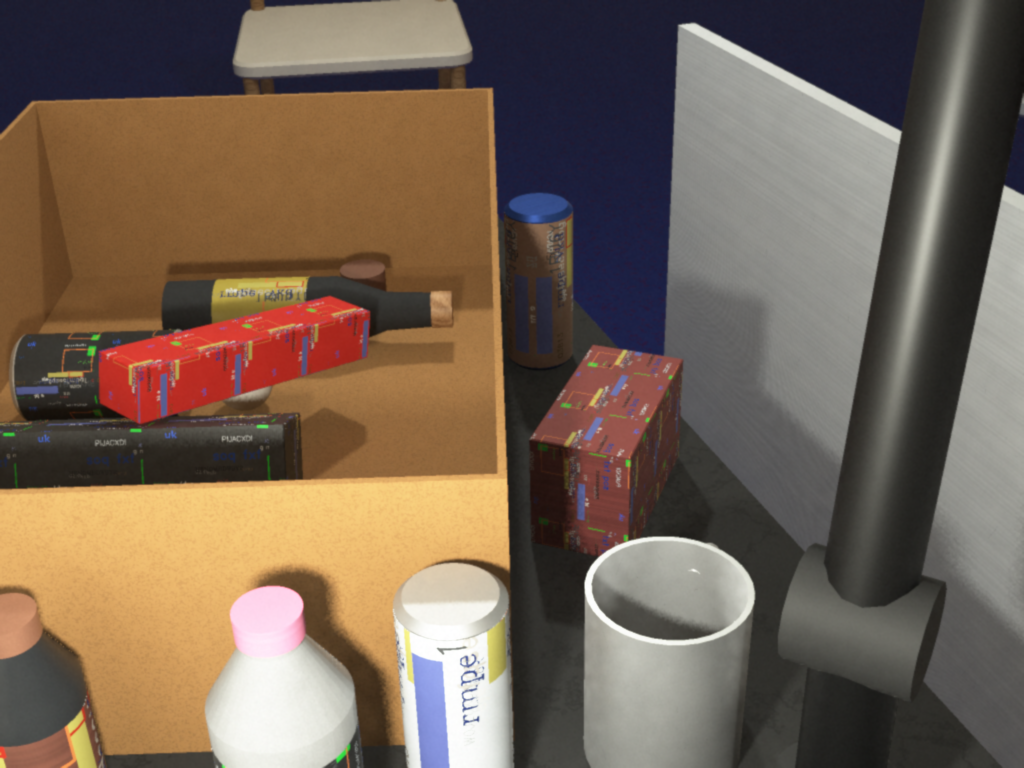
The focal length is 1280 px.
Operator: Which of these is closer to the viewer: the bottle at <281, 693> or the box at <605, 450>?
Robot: the bottle
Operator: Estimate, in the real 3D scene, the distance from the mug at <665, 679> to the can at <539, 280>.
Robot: 44.3 centimetres
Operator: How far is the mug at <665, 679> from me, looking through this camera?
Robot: 60.5 centimetres
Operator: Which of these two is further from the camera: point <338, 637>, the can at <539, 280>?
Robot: the can at <539, 280>
